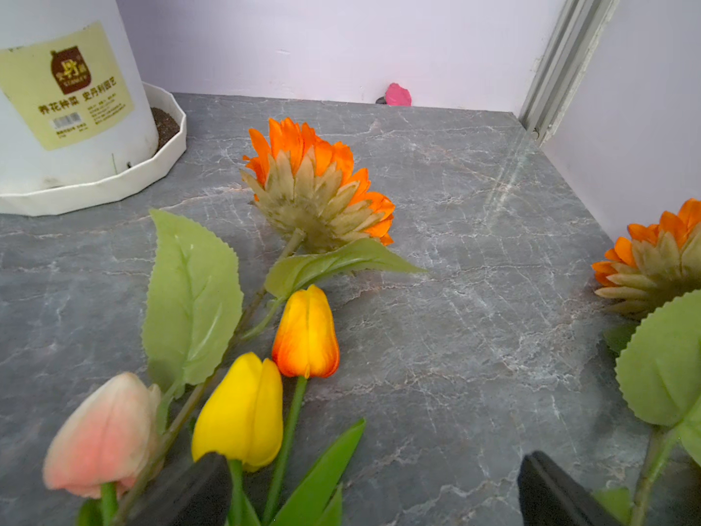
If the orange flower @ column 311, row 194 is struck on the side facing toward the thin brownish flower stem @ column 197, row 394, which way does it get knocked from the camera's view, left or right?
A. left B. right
B
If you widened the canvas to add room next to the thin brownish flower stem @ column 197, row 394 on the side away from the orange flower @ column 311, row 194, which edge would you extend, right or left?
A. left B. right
A
